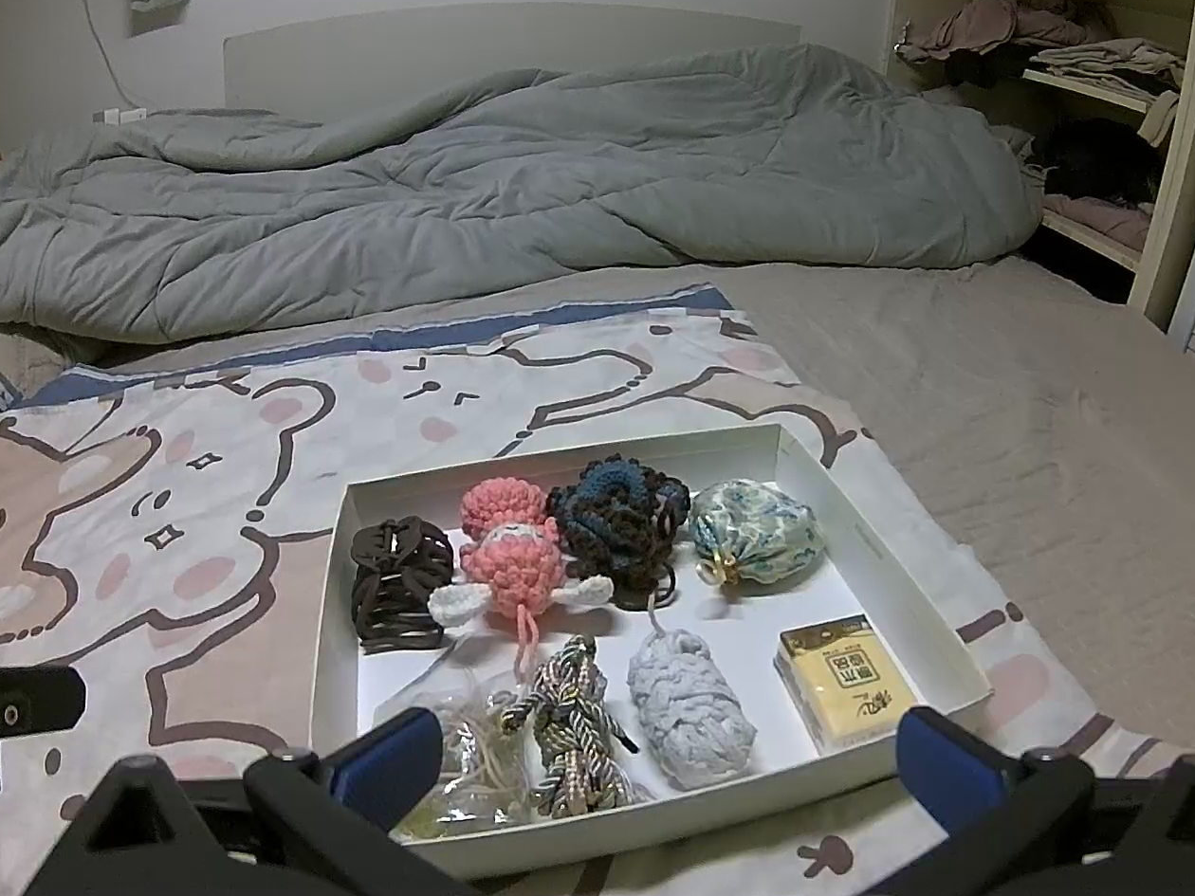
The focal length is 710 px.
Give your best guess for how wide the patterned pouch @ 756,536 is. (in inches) 3.2 inches.
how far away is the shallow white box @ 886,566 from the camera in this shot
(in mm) 406 millimetres.
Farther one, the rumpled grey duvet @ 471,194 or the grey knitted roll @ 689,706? The rumpled grey duvet.
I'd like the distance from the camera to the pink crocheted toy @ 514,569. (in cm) 38.4 centimetres.
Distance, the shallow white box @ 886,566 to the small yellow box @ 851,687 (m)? 0.091 metres.
